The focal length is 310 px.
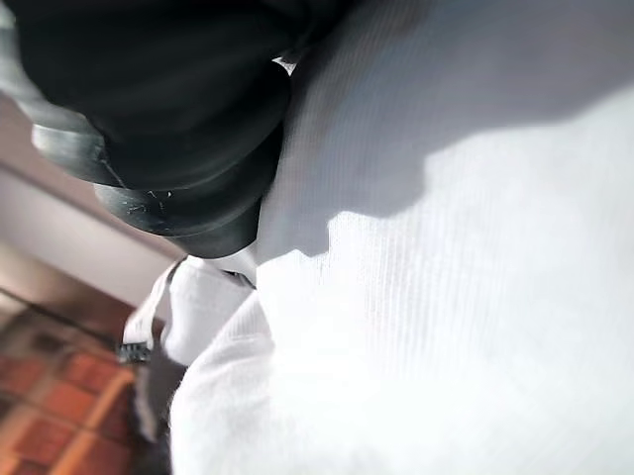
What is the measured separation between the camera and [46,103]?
0.054 metres

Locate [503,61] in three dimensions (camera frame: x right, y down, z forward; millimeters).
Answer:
(40, -38, 62)

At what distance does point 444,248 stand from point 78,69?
0.230ft

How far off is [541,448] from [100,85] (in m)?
0.113

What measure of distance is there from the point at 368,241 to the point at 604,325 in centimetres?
4.9

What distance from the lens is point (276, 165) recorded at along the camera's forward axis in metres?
0.070

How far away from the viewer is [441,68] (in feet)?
0.207

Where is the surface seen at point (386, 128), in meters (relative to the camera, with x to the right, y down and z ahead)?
(0.017, -0.025, 0.063)

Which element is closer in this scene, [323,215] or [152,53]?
[152,53]

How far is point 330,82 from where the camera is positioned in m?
0.065

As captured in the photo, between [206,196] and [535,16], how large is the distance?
76mm

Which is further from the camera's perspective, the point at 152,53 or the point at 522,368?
the point at 522,368

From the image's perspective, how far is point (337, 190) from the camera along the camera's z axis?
0.067 m

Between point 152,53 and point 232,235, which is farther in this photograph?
point 232,235

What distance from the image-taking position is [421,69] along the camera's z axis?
6.3 cm

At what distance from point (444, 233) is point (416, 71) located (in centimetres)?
3.3

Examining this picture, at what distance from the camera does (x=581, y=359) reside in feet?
0.210

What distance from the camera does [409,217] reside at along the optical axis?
0.210 feet

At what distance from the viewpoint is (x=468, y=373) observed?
0.067 meters

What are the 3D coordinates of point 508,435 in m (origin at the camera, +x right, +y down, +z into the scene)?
(0.047, 0.042, 0.071)

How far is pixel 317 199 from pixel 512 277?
0.042 metres
